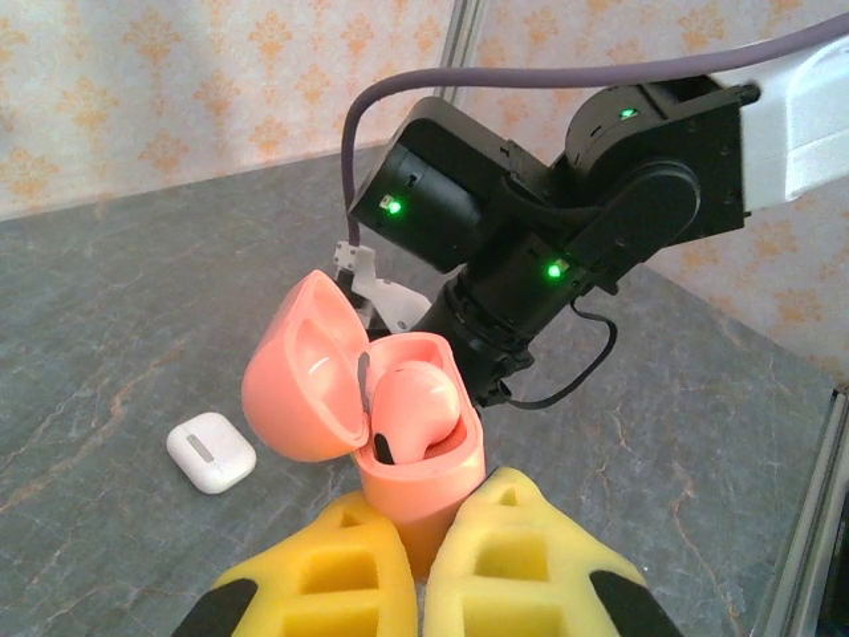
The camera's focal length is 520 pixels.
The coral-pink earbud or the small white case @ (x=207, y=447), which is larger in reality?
the small white case
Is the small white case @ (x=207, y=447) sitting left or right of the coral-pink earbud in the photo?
left
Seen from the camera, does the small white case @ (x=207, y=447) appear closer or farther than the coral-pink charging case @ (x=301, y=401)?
farther
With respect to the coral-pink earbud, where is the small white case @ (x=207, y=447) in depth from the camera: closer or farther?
farther
